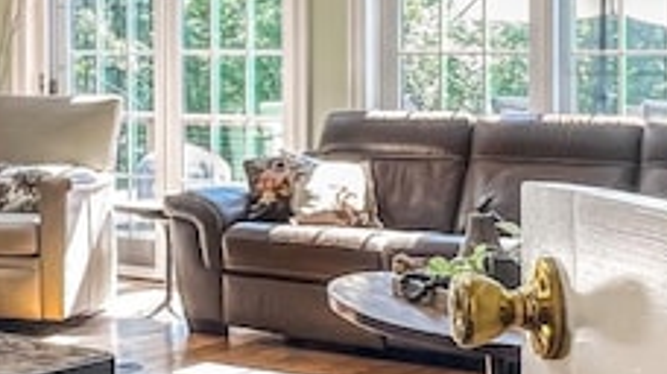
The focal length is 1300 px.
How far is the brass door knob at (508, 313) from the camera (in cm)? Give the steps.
Edges: (448, 308), (567, 308)
True span ≈ 7.5 cm
Span in pixels = 567 − 448 = 119 px
Distance = focal length × true span / span in pixels = 1300 × 7.5 / 119 = 81.9 cm
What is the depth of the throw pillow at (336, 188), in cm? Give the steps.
Edges: (291, 201), (376, 201)
True span ≈ 36.1 cm
Span in pixels = 376 − 291 = 85 px
Distance = focal length × true span / span in pixels = 1300 × 36.1 / 85 = 552.1 cm
